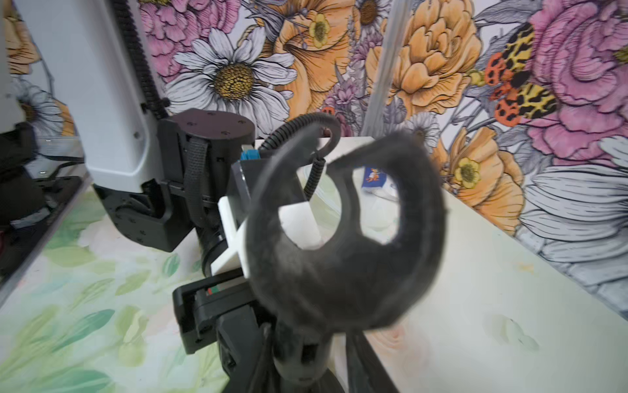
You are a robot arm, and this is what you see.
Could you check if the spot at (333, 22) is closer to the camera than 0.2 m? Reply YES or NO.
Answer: NO
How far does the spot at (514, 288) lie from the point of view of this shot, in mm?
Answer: The depth is 310 mm.
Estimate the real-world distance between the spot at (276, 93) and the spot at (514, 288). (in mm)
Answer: Around 624 mm.
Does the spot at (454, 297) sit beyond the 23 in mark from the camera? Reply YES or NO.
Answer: NO
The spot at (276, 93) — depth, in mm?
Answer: I'd say 605 mm.
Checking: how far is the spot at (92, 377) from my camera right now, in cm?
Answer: 18.4 cm.
